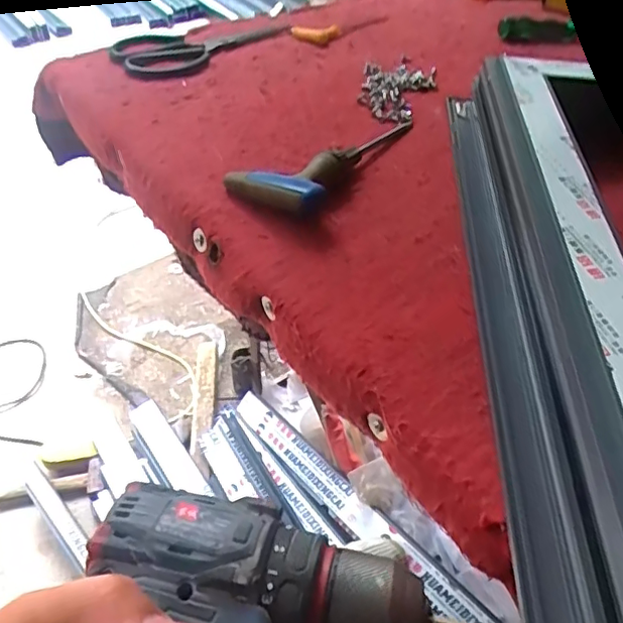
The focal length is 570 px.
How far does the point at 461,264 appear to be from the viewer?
420 mm

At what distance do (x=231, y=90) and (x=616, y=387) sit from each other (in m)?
0.504

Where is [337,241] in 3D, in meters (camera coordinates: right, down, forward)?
(0.019, -0.052, 0.423)

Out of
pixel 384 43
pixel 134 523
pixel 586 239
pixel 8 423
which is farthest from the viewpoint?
pixel 8 423

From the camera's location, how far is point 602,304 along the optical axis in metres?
0.302

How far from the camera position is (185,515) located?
240 millimetres

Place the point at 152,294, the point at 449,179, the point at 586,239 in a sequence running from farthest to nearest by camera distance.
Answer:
the point at 152,294
the point at 449,179
the point at 586,239

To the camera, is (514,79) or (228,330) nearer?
(514,79)

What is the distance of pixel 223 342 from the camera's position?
148.6cm

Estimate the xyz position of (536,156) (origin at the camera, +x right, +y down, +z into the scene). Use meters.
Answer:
(0.164, -0.113, 0.413)

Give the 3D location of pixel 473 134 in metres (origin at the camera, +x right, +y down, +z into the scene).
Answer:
(0.153, -0.167, 0.536)

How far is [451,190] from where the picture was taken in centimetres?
48.5

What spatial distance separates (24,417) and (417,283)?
1.158m

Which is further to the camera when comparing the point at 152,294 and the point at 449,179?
the point at 152,294

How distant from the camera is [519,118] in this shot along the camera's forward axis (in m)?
0.457

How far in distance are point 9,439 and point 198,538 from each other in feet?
4.011

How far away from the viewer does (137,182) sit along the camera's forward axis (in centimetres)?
51.4

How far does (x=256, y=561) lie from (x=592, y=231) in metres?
0.274

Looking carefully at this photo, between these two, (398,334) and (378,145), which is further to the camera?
(378,145)

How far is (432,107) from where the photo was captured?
23.66 inches

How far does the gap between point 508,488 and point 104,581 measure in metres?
0.194

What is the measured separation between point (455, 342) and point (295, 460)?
2.699 ft

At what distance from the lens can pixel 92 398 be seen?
4.309ft
